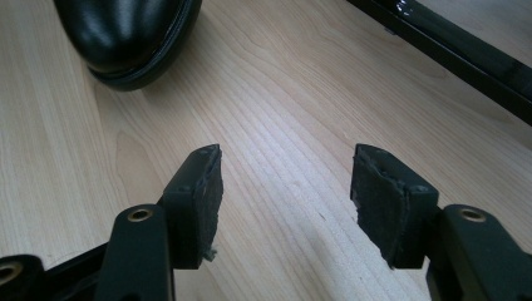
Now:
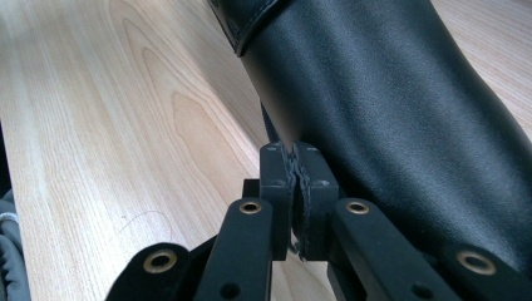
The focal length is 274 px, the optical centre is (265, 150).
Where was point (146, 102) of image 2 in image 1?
[90, 138]
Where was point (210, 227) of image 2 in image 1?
hidden
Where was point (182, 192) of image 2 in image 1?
hidden
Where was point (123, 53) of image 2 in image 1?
[75, 85]
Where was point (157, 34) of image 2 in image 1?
hidden
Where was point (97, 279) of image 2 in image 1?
out of view
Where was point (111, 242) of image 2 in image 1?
hidden
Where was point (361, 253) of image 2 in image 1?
on the gripper
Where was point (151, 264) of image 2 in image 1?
on the gripper
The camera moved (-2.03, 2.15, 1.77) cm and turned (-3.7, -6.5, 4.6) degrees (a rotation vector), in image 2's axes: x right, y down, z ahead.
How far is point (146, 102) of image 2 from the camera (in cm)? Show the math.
In image 1: (90, 138)
Lens distortion: small
With the camera's turn undone = (90, 138) rotated by (3.7, 6.5, -4.6) degrees = (129, 134)
Shift in y = 134 - 102 = 32 px
Pixels from centre = 134 - 150 = -16 px
Depth = (focal length · move down - pixels from centre · move ahead) / shift = (274 · 2.15 - (-16) · 1.77) / 32 = (589.1 - (-28.32)) / 32 = 617.42 / 32 = 19.3 cm
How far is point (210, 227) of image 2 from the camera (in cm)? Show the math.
In image 1: hidden, so can't triangulate
Depth ≈ 14.4 cm
